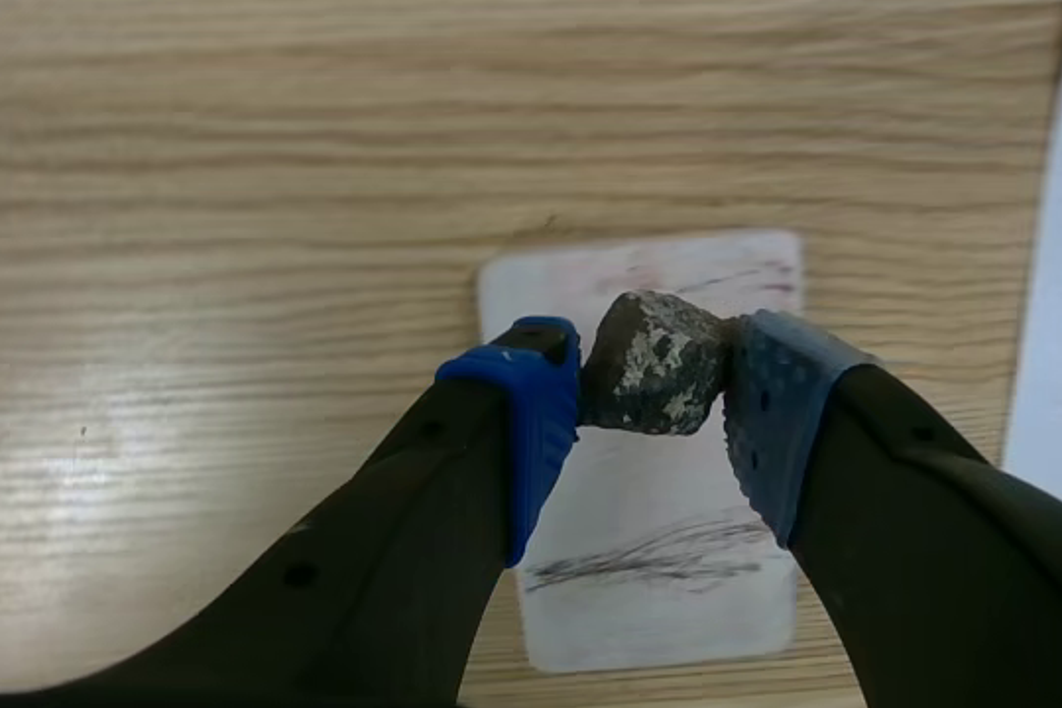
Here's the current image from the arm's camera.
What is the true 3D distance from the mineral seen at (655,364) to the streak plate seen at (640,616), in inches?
3.0
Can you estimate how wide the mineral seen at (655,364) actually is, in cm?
2.2
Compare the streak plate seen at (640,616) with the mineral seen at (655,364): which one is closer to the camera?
mineral
